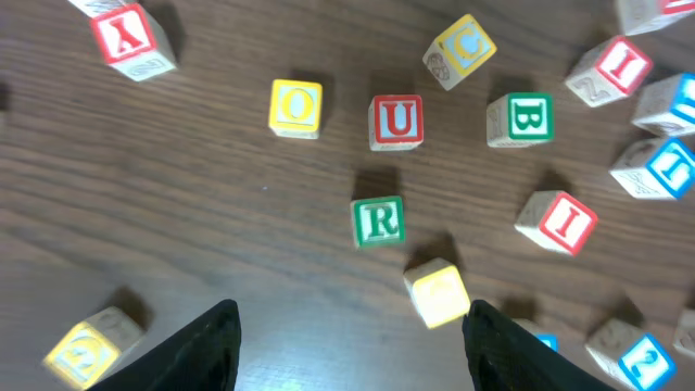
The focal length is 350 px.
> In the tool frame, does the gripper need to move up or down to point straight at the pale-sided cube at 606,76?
up
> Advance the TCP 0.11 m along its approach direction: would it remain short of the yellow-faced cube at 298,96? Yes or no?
yes
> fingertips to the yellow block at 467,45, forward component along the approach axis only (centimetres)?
16.7
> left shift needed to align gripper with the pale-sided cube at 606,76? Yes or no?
no
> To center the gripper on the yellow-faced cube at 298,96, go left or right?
left
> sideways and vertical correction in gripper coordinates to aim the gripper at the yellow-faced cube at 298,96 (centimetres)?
3.1 to the left and 3.3 up
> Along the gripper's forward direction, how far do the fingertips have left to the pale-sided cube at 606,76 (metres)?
0.165
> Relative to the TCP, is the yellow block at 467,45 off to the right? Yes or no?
yes
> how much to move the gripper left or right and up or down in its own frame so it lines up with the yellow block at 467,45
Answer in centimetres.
7.3 to the right and 6.0 up
